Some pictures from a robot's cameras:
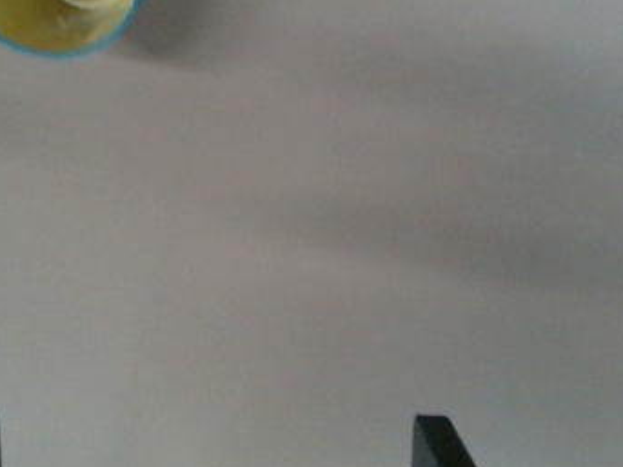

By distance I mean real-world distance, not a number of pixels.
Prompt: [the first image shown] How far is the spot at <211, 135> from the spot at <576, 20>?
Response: 0.213 m

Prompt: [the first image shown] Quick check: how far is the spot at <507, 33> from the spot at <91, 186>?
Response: 0.257 m

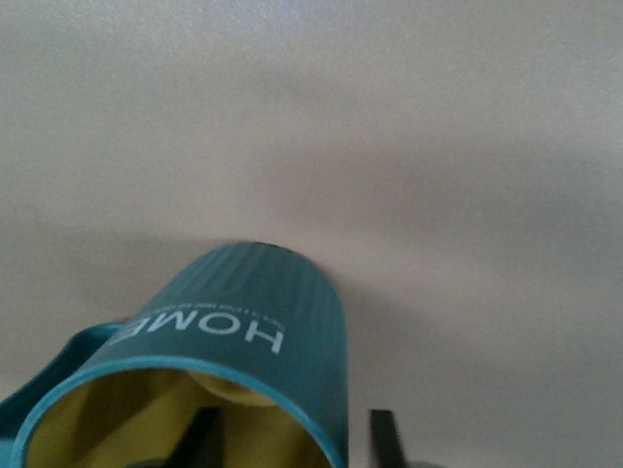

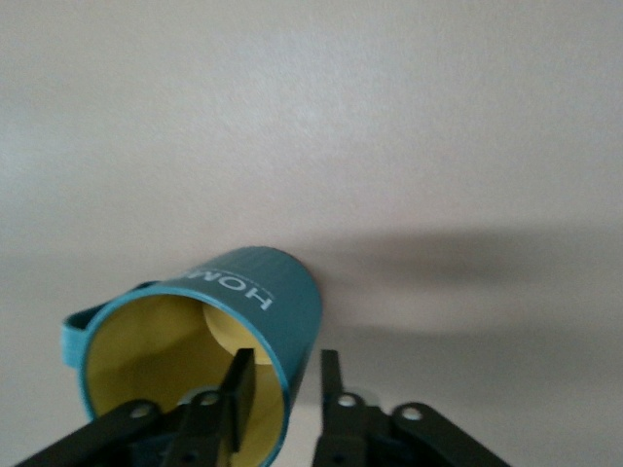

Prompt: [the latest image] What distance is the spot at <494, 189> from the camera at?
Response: 0.194 m

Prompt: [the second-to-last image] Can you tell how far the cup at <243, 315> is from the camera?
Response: 0.135 m

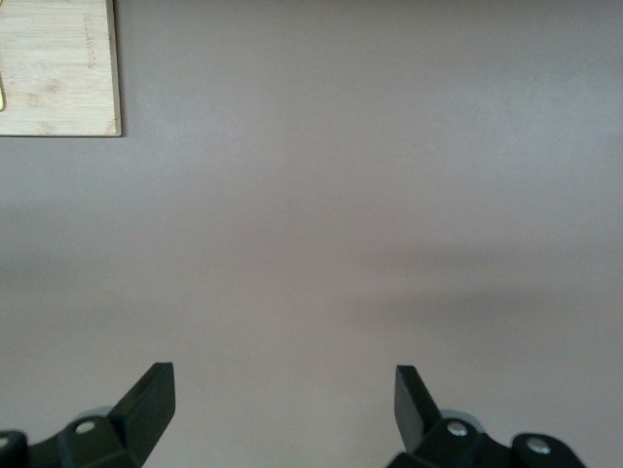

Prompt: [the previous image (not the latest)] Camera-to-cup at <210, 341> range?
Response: 0.227 m

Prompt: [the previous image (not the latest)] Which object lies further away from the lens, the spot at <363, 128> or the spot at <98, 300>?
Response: the spot at <98, 300>

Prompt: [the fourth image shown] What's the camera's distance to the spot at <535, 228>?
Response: 0.553 m

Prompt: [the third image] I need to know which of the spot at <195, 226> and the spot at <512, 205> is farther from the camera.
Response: the spot at <195, 226>

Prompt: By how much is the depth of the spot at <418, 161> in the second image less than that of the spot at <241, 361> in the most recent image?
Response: 0.402 m

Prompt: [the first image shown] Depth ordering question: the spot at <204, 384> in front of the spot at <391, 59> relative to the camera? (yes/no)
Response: no

